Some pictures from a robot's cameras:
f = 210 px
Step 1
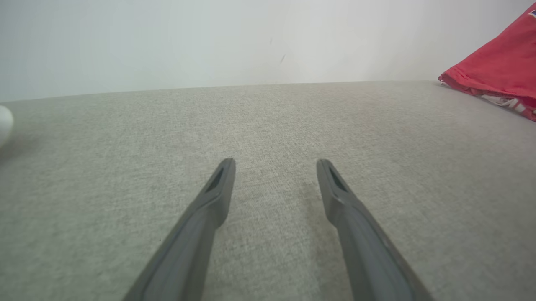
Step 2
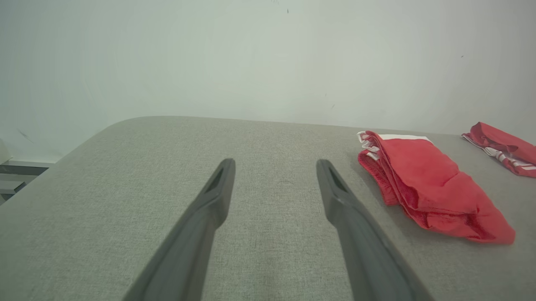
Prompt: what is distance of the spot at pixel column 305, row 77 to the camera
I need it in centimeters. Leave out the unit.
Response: 61.1

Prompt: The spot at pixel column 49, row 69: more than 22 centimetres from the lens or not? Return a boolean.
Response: true

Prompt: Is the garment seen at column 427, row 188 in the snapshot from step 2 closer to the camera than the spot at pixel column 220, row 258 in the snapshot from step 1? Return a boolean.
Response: false

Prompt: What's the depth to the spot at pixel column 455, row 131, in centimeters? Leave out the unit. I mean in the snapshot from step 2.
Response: 73.1

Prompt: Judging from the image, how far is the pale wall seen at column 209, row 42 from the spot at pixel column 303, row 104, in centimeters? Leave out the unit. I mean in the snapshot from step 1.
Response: 27.9

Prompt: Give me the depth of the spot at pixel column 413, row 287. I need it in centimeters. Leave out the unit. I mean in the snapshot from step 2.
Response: 5.0

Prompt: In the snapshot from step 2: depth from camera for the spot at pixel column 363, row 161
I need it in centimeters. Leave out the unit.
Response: 29.5

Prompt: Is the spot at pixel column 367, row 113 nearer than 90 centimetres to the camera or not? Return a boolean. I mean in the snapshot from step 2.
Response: true

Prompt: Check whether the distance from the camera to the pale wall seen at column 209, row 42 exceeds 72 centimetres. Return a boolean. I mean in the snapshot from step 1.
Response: false

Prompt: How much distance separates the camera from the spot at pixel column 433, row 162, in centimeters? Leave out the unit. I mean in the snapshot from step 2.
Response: 27.6

